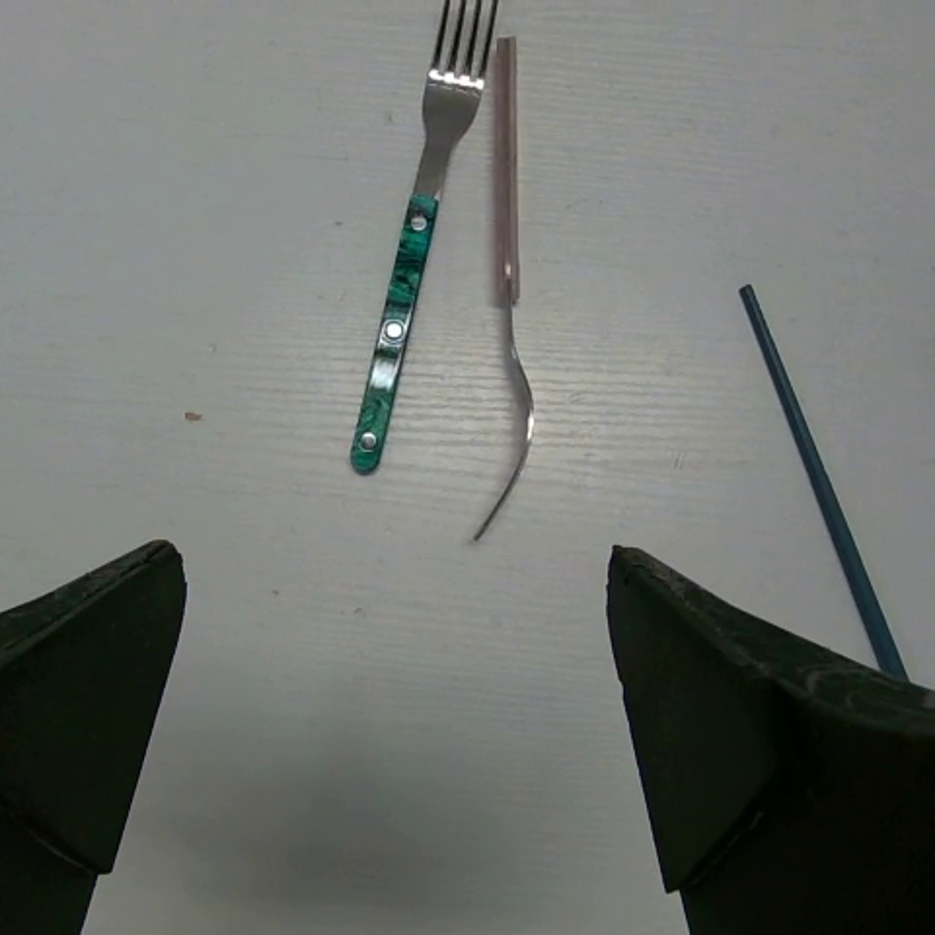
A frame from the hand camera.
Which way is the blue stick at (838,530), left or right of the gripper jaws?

Right

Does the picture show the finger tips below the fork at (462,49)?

Yes

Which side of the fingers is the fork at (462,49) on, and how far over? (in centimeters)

2.2cm to the right

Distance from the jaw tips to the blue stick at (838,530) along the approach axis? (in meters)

Roughly 0.095m

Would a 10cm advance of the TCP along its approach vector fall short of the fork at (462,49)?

Yes

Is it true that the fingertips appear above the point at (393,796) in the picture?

Yes

